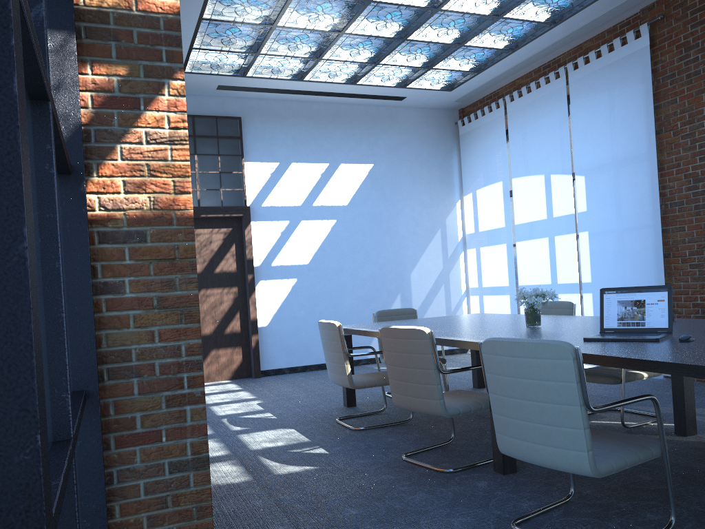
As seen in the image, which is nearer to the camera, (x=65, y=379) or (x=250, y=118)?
(x=65, y=379)

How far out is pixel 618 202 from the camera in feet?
22.9

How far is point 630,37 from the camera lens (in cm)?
667

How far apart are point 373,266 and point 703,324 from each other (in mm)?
5866

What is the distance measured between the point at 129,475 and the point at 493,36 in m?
6.52

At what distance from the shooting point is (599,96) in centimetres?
713

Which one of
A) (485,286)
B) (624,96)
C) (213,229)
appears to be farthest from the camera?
(485,286)

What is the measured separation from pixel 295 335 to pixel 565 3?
5.42 m

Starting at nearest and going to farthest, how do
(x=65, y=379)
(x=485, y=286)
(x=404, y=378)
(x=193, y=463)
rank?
(x=65, y=379) < (x=193, y=463) < (x=404, y=378) < (x=485, y=286)

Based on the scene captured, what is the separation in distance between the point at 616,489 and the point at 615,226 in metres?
4.42

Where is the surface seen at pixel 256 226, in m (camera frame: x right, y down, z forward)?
(-1.38, -0.90, 8.75)

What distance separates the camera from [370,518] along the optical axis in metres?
3.14

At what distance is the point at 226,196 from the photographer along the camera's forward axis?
28.1 feet

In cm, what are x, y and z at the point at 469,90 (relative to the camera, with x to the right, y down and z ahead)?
(173, -295, 907)

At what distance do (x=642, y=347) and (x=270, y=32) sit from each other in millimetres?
5300

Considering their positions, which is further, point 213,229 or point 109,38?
point 213,229

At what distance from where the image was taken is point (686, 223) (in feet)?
20.5

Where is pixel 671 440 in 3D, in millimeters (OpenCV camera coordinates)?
(2193, 1041, 4192)

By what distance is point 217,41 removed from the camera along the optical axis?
6.78m

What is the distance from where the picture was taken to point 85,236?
7.42ft

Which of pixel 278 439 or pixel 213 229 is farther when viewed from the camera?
pixel 213 229

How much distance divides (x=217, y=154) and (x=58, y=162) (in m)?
6.69

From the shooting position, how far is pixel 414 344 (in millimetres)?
3811
